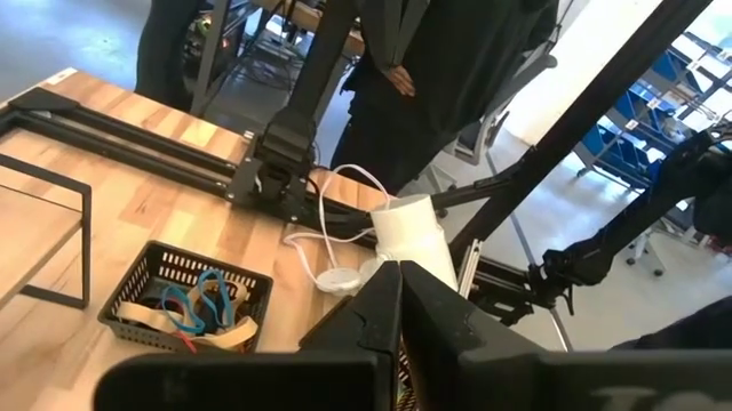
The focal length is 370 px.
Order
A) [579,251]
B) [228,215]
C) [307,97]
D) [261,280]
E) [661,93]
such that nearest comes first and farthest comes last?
[261,280] → [307,97] → [228,215] → [579,251] → [661,93]

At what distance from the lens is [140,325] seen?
0.389 m

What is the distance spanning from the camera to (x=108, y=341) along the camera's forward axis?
0.391m

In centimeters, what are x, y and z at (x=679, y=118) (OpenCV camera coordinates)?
(333.1, -97.3, 391.6)

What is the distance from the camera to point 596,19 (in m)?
3.630

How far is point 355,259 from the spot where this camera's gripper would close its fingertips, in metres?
0.539

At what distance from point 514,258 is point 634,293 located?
3.946 ft

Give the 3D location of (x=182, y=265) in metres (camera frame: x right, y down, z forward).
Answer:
(-0.229, 0.070, 0.454)

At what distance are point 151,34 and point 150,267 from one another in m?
1.897

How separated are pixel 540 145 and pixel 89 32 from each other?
277.6 centimetres

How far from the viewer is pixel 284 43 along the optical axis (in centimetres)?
272.7

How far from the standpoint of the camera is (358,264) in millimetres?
640

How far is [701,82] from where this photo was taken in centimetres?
377.8

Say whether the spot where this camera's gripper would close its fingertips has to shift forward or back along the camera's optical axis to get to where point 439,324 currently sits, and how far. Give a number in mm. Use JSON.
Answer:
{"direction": "back", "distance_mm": 41}

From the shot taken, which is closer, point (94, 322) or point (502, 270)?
point (94, 322)

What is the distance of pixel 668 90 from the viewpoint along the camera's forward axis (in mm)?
3910

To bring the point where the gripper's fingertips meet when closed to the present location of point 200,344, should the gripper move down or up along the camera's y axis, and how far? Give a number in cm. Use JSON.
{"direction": "down", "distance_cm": 12.2}

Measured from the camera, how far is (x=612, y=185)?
4709 millimetres

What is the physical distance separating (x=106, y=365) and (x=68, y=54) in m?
2.373

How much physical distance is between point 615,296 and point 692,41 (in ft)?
9.766

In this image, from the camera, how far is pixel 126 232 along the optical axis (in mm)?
490

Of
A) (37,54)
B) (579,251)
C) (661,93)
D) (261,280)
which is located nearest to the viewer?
(261,280)

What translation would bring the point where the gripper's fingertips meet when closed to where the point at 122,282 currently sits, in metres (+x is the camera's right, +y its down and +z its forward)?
(-0.269, 0.059, 0.278)

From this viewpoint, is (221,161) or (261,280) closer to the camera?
(261,280)

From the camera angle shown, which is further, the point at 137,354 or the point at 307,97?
the point at 307,97

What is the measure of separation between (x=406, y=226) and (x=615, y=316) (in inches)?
107.02

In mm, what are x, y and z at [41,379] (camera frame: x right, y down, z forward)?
(-308, 161, 346)
